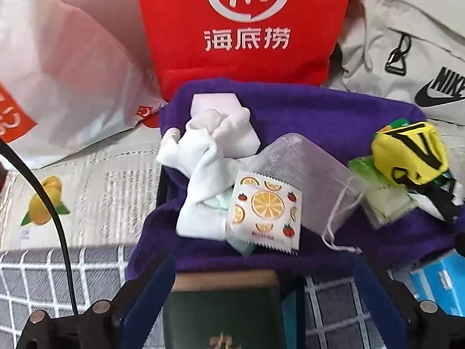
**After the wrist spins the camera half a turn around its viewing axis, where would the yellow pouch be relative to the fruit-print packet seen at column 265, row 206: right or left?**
Left

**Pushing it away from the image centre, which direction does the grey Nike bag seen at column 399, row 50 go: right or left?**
Right

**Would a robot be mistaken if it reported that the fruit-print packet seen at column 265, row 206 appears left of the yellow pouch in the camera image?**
No

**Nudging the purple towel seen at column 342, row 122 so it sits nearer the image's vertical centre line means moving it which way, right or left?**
Left

